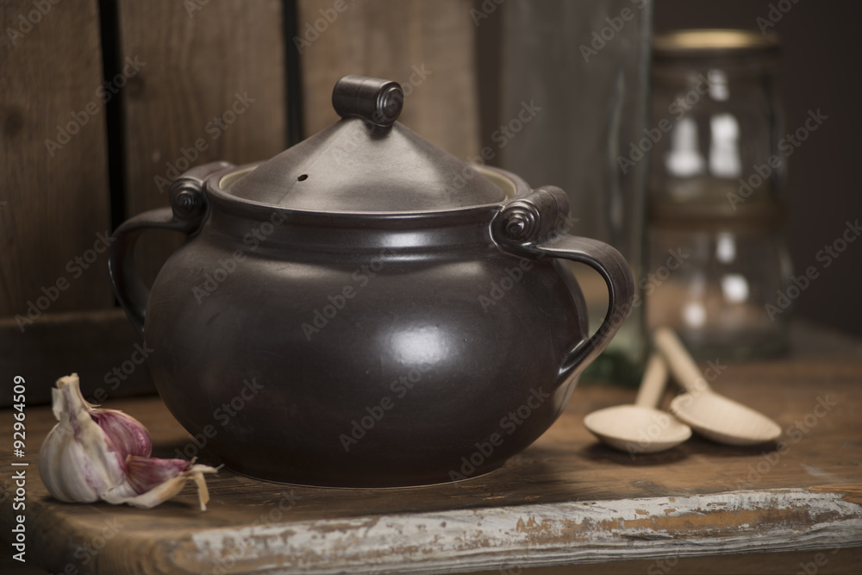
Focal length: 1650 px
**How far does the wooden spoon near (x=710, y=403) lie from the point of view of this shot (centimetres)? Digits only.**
109.6

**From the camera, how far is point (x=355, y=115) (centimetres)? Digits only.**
97.7

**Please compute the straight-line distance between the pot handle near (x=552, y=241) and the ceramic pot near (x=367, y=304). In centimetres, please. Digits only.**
12.3

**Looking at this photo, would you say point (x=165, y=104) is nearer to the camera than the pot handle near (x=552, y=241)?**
no

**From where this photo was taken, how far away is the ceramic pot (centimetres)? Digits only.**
90.9

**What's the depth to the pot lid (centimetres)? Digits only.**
94.9

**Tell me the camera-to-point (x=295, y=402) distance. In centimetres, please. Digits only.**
90.8

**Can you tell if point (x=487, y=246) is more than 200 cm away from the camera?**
no

